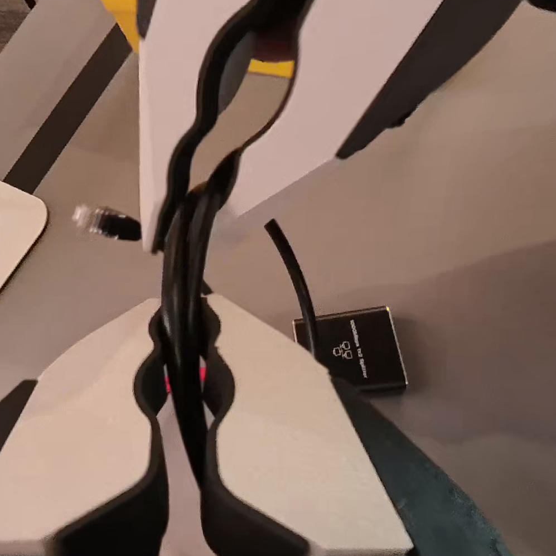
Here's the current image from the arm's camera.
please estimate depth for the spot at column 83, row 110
About 45.2 cm.

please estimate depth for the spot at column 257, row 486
About 6.8 cm.

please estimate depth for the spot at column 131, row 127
About 42.9 cm.

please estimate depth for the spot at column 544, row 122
About 36.2 cm.

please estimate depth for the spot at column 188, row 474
About 27.2 cm.

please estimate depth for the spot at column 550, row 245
About 31.9 cm.

